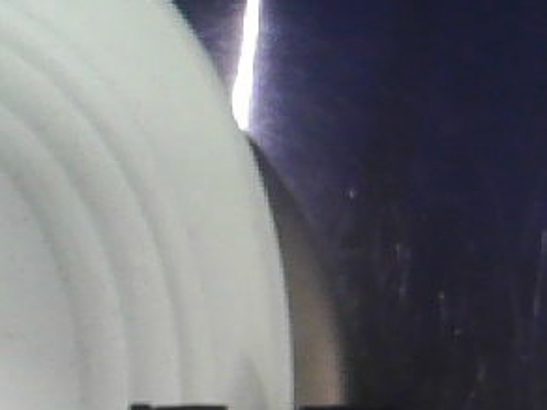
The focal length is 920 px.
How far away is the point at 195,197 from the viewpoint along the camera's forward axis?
0.134 meters

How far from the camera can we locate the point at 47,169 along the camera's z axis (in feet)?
0.500

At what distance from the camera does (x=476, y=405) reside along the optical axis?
0.177 meters

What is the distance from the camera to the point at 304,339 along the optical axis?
0.179m

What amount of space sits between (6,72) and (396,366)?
0.294 ft

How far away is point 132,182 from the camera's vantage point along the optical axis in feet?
0.466

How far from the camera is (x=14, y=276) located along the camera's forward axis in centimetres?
15.1

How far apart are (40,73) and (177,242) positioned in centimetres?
3.7

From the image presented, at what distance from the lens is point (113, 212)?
14.5 centimetres

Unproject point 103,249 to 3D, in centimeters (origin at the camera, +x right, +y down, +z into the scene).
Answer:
(-2.7, 0.7, 14.7)

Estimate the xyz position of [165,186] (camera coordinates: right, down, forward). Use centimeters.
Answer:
(-1.6, -0.3, 13.8)

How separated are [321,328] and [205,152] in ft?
0.198

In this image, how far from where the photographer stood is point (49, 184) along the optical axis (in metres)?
0.152

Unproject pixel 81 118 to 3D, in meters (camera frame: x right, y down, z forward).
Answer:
(-0.030, -0.014, 0.147)

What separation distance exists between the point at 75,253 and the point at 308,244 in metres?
0.048

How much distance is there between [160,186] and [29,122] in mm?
30

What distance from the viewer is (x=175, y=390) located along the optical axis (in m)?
0.137
